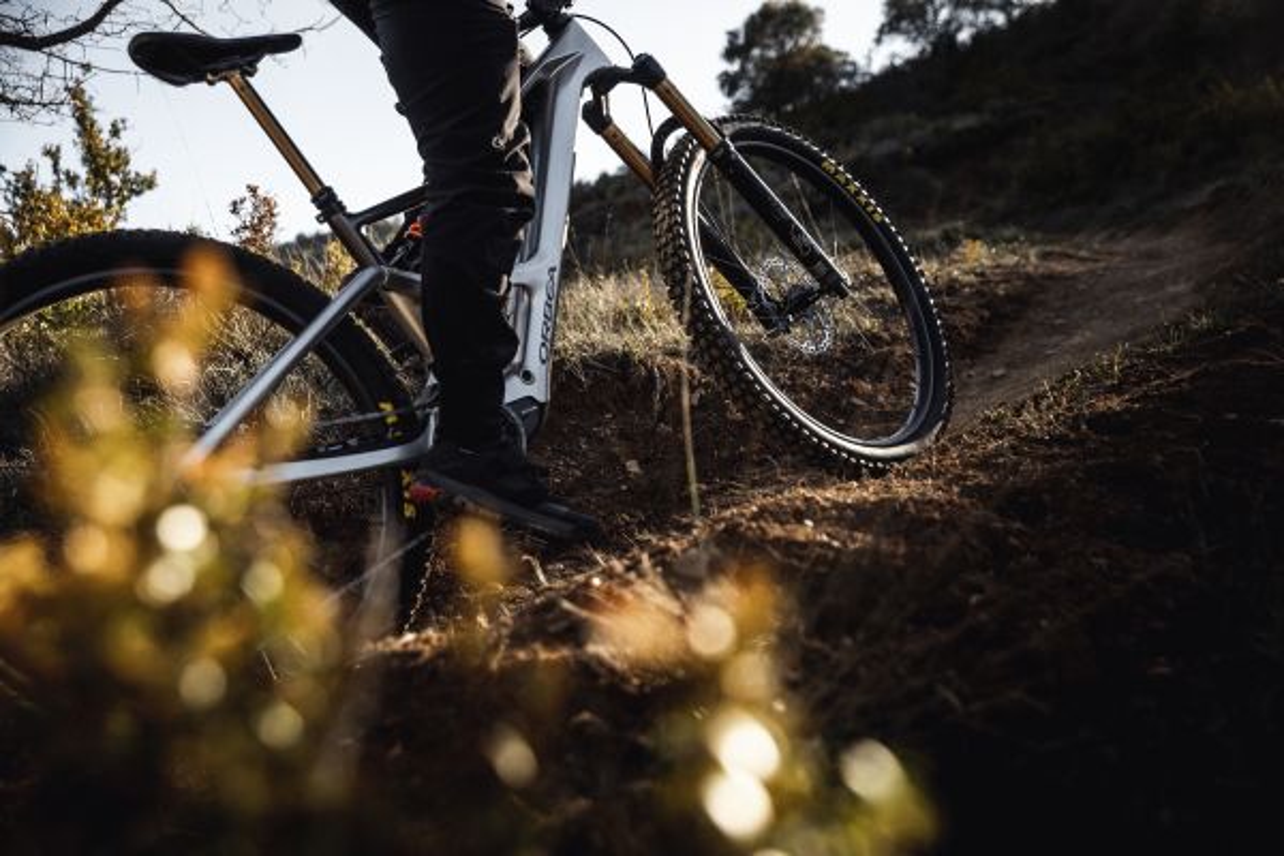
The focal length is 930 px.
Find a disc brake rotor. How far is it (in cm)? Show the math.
Position in the image: (812, 317)
Endpoints: (773, 257), (824, 352)
Size in pixels = sqrt((824 - 773)^2 + (352 - 257)^2) = 108 px
True size: about 21.3 cm
Distance = focal length * true size / size in pixels = 930 * 21.3 / 108 = 183.4 cm
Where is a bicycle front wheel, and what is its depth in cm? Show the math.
Position in the image: (814, 332)
Endpoints: (685, 140), (916, 452)
Size in pixels = sqrt((916 - 685)^2 + (452 - 140)^2) = 388 px
True size: about 76.9 cm
Distance = focal length * true size / size in pixels = 930 * 76.9 / 388 = 184.3 cm
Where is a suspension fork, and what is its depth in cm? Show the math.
Position in the image: (730, 174)
Endpoints: (606, 69), (816, 296)
Size in pixels = sqrt((816 - 606)^2 + (296 - 69)^2) = 309 px
True size: about 57.4 cm
Distance = focal length * true size / size in pixels = 930 * 57.4 / 309 = 172.8 cm
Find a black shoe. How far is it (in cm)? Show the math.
Position in the image: (501, 488)
Endpoints: (424, 459), (600, 531)
Size in pixels = sqrt((600 - 424)^2 + (531 - 459)^2) = 190 px
True size: about 26.0 cm
Distance = focal length * true size / size in pixels = 930 * 26.0 / 190 = 127.3 cm
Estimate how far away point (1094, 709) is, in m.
0.814
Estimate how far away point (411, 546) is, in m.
1.332
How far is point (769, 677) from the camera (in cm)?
87.7
